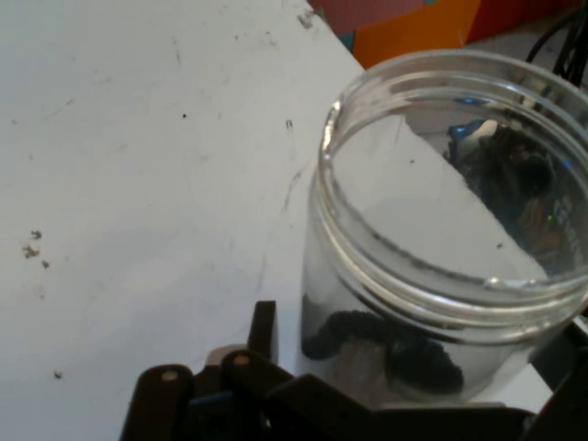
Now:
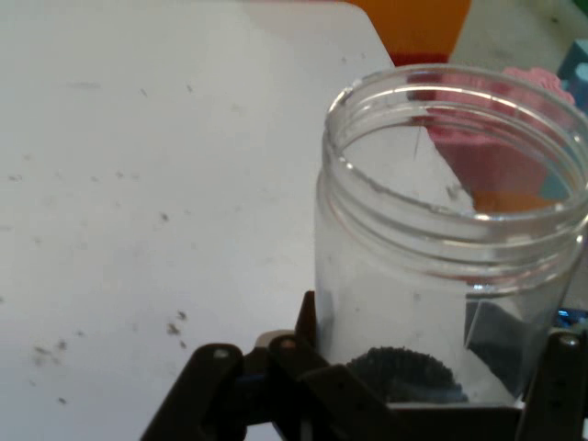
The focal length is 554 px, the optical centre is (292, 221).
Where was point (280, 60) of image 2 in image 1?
out of view
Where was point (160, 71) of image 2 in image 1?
out of view
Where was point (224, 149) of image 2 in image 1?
[37, 40]
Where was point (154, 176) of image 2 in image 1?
out of view
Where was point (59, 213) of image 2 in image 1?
out of view
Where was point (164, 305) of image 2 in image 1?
[15, 231]
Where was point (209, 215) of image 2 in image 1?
[39, 119]
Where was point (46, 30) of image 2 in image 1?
out of view
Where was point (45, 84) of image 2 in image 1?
out of view
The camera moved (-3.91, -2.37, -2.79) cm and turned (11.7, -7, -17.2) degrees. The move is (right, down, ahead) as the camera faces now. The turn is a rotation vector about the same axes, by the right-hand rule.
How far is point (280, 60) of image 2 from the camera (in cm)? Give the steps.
Same point in image 1: out of view, so can't triangulate
Depth by eye ≈ 56.7 cm
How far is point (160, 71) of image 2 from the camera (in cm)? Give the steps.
Same point in image 1: out of view, so can't triangulate
Depth by eye ≈ 53.0 cm
